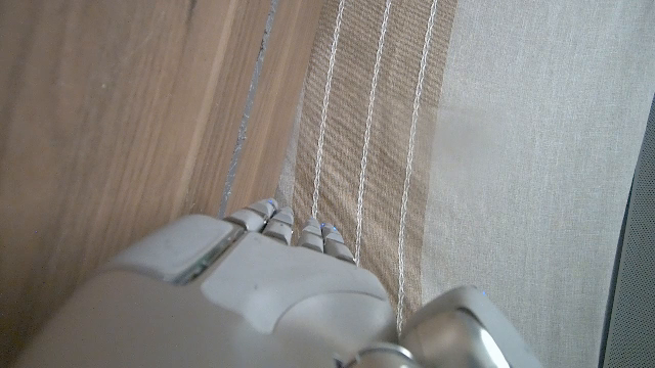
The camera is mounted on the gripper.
Where along the depth axis is point (x=552, y=23), counting from the camera? No need to be exact. Tell me briefly. I'd estimate 54 cm.
Depth-wise, which is further back, point (x=175, y=52) or point (x=419, y=53)? Tell me briefly. It would be point (x=419, y=53).
Say how far point (x=175, y=52) is from point (x=552, y=23). No need to be exact. Tell me briefly. roughly 80 cm
the depth at point (x=244, y=120)? No need to be exact. Tell me briefly. Its depth is about 26 cm.
From this vantage point, how far off is point (x=579, y=150)? No need to be exact. Tell me briefly. 55 cm.
What's the distance from my viewpoint to point (x=86, y=109)? No need to be exact. Tell me briefly. 10 cm.
How far apart are point (x=160, y=33) and point (x=86, y=109) in real space, point to point? No need to be exact. Tell me briefly. approx 5 cm
